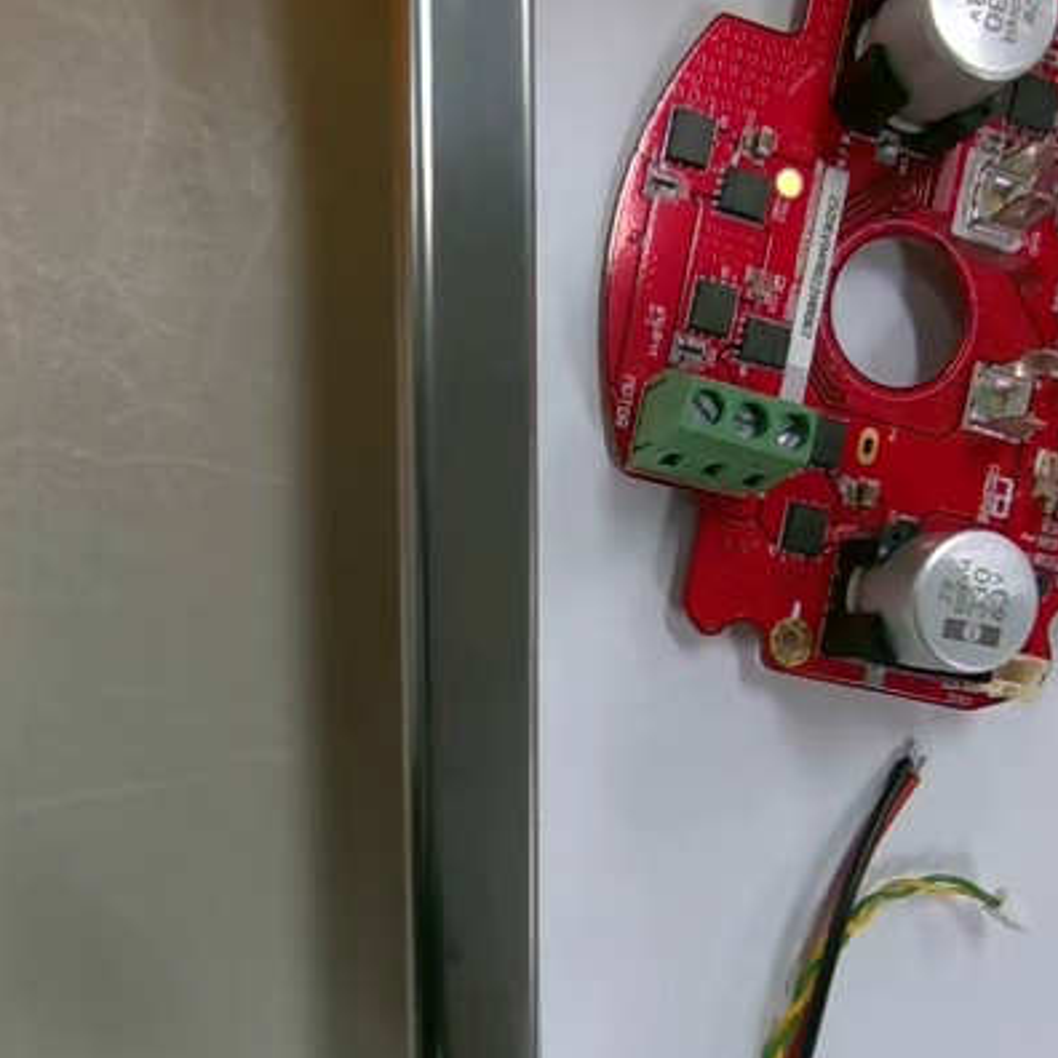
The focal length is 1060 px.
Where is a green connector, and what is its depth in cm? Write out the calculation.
Location: (682, 428)
Opposite edges: (640, 416), (808, 462)
Apparent span = sqrt((808 - 640)^2 + (462 - 416)^2) = 174 px
Real span ≈ 1.9 cm
Depth = focal length * real span / apparent span = 1060 * 1.9 / 174 = 11.6 cm
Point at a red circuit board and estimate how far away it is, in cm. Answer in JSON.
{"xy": [920, 452], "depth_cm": 13.9}
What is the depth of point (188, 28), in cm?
10.2
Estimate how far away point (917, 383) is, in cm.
14.1
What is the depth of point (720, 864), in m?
0.137
